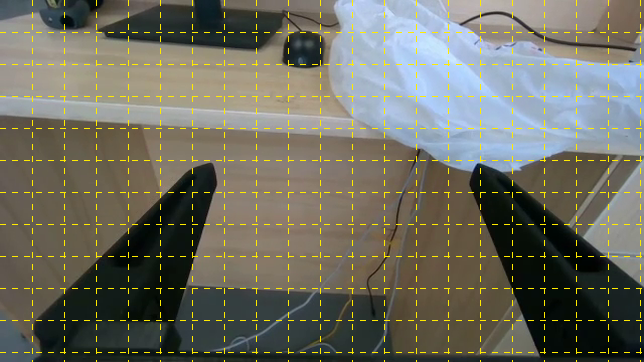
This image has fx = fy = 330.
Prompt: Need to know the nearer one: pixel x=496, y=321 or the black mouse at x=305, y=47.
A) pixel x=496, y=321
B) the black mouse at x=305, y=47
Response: B)

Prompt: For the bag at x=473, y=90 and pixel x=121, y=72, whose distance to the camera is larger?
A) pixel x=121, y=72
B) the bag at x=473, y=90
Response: A)

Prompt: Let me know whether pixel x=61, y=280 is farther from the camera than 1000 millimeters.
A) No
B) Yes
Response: A)

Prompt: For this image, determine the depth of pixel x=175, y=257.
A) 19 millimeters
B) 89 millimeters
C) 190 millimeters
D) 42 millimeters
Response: B)

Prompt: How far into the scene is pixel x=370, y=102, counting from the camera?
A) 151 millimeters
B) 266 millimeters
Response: B)

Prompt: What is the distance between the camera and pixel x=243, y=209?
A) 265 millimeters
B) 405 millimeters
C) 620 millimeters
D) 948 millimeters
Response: D)

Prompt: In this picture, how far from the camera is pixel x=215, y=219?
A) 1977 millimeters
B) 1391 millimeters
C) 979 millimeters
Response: C)

